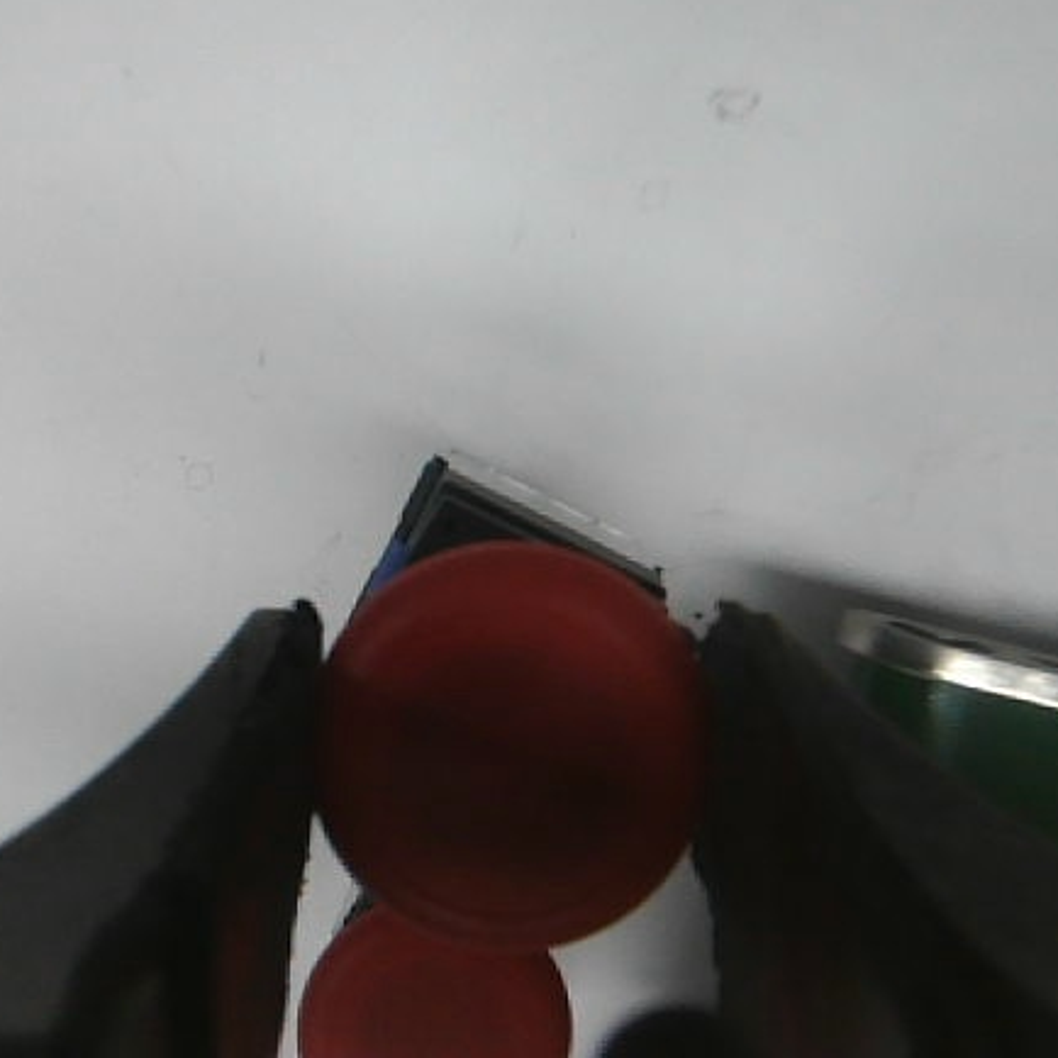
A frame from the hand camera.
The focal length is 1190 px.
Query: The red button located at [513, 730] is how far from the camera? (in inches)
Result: roughly 4.5 in
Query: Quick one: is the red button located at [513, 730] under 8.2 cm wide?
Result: yep
